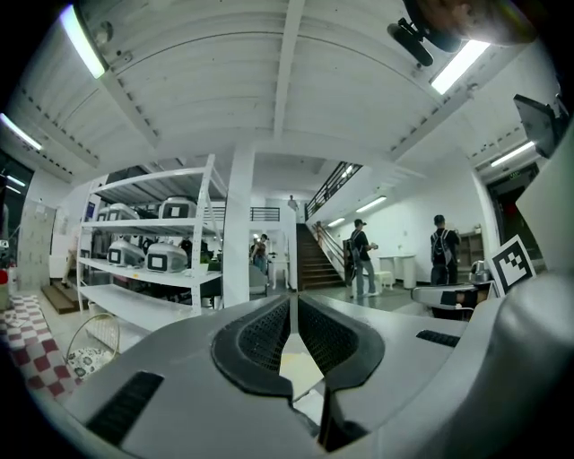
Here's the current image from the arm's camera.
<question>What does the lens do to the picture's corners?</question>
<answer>It darkens and distorts them.</answer>
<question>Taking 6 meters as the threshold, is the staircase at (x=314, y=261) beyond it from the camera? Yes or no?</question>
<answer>no</answer>
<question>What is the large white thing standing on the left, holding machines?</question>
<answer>It is a white shelving unit.</answer>
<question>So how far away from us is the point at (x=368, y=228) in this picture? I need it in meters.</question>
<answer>4.14 meters</answer>
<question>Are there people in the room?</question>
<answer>Yes, several people are in the room.</answer>
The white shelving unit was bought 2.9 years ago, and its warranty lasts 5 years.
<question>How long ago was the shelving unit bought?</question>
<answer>It was bought 2.9 years ago.</answer>
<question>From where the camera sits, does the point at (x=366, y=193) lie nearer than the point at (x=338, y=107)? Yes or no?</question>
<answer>no</answer>
